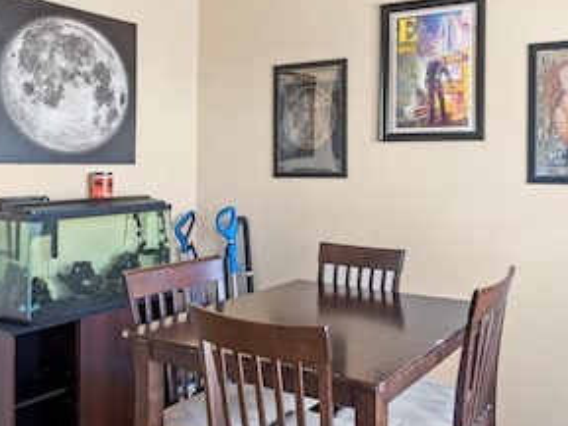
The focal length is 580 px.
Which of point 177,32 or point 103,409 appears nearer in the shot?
point 103,409

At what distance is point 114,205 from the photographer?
3.19 meters

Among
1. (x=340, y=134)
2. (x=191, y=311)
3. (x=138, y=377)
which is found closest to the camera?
(x=191, y=311)

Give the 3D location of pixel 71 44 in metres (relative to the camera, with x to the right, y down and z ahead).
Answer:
(-1.08, -0.90, 3.26)

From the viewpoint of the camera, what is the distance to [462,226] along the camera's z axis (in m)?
2.85

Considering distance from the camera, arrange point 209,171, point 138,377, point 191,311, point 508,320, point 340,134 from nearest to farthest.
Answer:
point 191,311 → point 138,377 → point 508,320 → point 340,134 → point 209,171

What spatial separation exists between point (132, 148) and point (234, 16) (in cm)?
103

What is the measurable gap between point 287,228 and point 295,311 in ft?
4.45

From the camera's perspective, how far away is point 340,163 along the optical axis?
3.27m

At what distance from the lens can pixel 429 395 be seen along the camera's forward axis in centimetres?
207

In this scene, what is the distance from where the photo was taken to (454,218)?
2.87 meters

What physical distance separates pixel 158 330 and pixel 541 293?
1.71 metres

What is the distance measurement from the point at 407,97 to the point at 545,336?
4.54ft

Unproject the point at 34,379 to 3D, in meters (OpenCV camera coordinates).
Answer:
(-1.15, 0.78, 3.15)

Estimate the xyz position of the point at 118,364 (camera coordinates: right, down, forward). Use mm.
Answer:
(-777, 733, 3171)

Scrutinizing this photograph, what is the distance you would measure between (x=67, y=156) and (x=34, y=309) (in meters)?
0.82

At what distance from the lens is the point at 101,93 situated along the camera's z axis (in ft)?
11.2

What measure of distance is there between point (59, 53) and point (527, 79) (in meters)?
2.38

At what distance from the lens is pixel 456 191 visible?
2853 millimetres

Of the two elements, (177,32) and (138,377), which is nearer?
(138,377)

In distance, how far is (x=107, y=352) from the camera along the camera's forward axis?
10.2ft

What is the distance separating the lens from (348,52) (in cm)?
319

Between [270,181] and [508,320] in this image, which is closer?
[508,320]
